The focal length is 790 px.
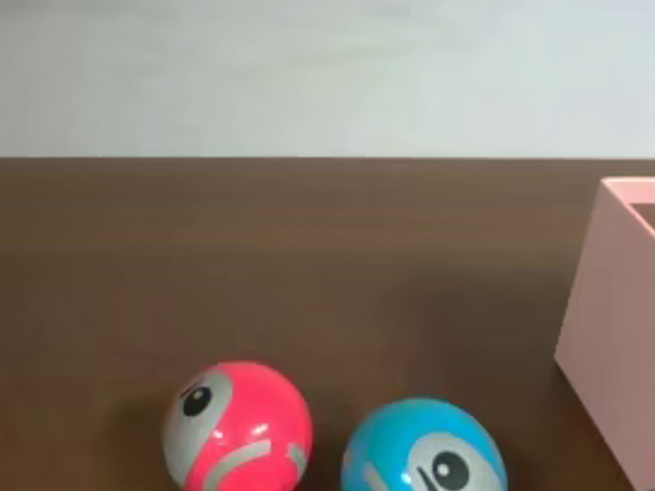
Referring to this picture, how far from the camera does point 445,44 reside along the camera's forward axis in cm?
60.2

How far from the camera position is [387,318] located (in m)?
0.439

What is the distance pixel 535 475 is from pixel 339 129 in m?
0.351

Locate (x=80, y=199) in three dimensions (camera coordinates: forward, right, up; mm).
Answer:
(544, -175, 33)

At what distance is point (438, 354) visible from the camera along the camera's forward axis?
41.2cm

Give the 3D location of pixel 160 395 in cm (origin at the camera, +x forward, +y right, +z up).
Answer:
(36.7, -8.0, -7.1)

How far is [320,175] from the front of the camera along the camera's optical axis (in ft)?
1.982

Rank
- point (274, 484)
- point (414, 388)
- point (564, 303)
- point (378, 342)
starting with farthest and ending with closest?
point (564, 303)
point (378, 342)
point (414, 388)
point (274, 484)

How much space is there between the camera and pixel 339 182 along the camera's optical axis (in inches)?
23.32

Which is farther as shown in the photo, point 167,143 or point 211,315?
point 167,143

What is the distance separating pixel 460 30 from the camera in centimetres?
59.8

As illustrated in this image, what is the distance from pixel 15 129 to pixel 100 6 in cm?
12.0

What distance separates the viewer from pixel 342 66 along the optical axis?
1.972ft

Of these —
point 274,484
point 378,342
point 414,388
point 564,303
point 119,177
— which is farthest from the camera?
point 119,177

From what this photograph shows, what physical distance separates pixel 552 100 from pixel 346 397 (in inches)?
14.10

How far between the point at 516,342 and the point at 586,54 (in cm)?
29.3

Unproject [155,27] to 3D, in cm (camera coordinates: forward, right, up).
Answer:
(57.0, -12.7, 16.0)

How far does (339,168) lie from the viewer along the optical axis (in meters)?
0.615

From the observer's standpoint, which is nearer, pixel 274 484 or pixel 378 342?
pixel 274 484

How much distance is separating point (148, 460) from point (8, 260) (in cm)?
20.1

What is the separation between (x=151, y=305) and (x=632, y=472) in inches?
9.96

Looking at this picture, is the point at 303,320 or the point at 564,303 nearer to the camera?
the point at 303,320

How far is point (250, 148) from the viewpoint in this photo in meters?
0.625
